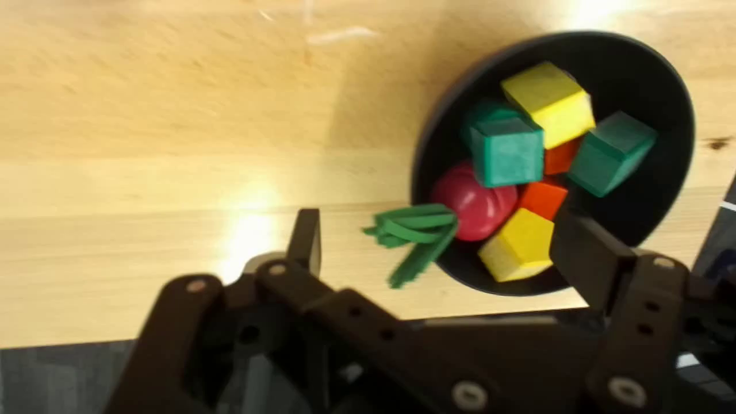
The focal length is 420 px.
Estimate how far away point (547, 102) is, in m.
0.246
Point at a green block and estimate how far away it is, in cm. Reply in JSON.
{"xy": [509, 152], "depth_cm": 24.0}
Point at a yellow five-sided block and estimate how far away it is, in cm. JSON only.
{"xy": [520, 244], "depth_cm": 27.3}
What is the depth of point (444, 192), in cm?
27.8
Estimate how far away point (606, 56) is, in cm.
24.1
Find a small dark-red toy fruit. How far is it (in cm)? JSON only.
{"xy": [474, 200], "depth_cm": 26.8}
